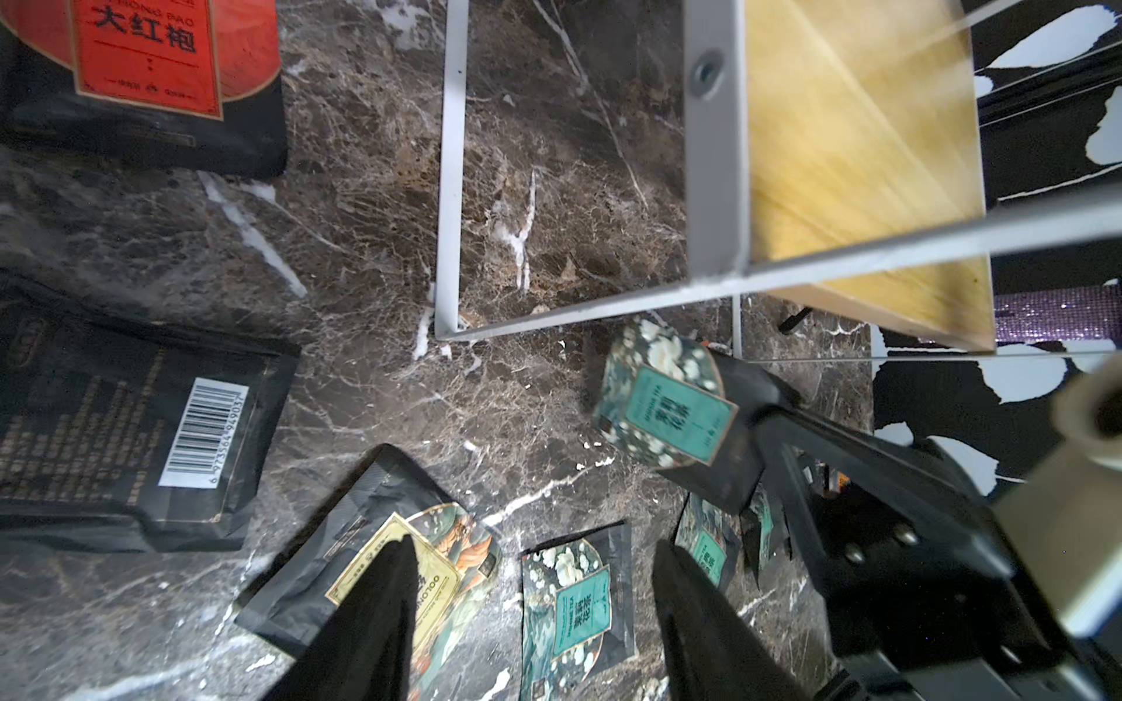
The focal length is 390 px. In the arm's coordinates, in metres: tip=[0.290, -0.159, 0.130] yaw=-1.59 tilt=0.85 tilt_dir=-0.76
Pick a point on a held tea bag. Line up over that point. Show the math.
Held tea bag: pixel (664, 395)
Going straight down, the gripper lands at: (407, 481)
Gap right in the image ≈ 0.104 m
Gap up in the image ≈ 0.036 m
Image right, in the arm's axes = (cos(yaw), sin(yaw)) = (cos(-1.59), sin(-1.59)) = (-0.019, -1.000)
Image up, in the arm's axes = (-sin(yaw), cos(yaw)) = (1.000, -0.019)
Move = gap right × image right + gap up × image up = 0.104 × (-0.019, -1.000) + 0.036 × (1.000, -0.019) = (0.034, -0.105) m
Target = tip + move = (0.290, -0.159) + (0.034, -0.105) = (0.324, -0.264) m
Length of the move = √(0.034² + (-0.105)²) = 0.110 m
Lined up before the move (within 0.02 m)? 0.110 ≥ 0.02, so no
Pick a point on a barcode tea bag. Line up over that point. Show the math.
Barcode tea bag: pixel (132, 425)
Going straight down, the gripper lands at: (407, 481)
Gap right in the image ≈ -0.091 m
Gap up in the image ≈ 0.028 m
Image right, in the arm's axes = (cos(yaw), sin(yaw)) = (cos(-1.59), sin(-1.59)) = (-0.019, -1.000)
Image up, in the arm's axes = (-sin(yaw), cos(yaw)) = (1.000, -0.019)
Move = gap right × image right + gap up × image up = -0.091 × (-0.019, -1.000) + 0.028 × (1.000, -0.019) = (0.030, 0.090) m
Target = tip + move = (0.290, -0.159) + (0.030, 0.090) = (0.320, -0.069) m
Length of the move = √(0.030² + 0.090²) = 0.095 m
Lined up before the move (within 0.02 m)? 0.095 ≥ 0.02, so no
